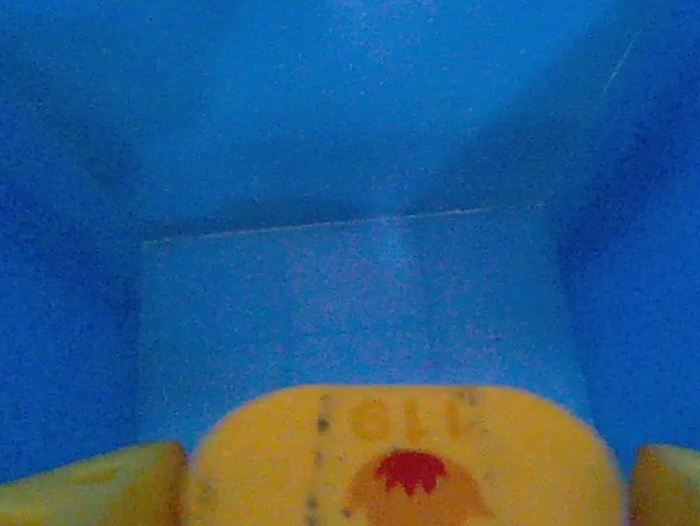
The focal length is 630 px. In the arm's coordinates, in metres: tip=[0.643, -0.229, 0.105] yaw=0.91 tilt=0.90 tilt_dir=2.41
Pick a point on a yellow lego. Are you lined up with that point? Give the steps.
Yellow lego: pixel (406, 483)
Going straight down, the gripper lands at: (406, 478)
Gap right in the image ≈ -0.001 m
Gap up in the image ≈ -0.002 m
Image right, in the arm's axes = (cos(yaw), sin(yaw)) = (cos(0.91), sin(0.91)) = (0.614, 0.790)
Image up, in the arm's axes = (-sin(yaw), cos(yaw)) = (-0.790, 0.614)
Move = gap right × image right + gap up × image up = -0.001 × (0.614, 0.790) + (-0.002) × (-0.790, 0.614) = (0.001, -0.002) m
Target = tip + move = (0.643, -0.229) + (0.001, -0.002) = (0.644, -0.231) m
Length of the move = √(0.001² + (-0.002)²) = 0.002 m
Lined up (within 0.02 m)? 0.002 < 0.02, so yes
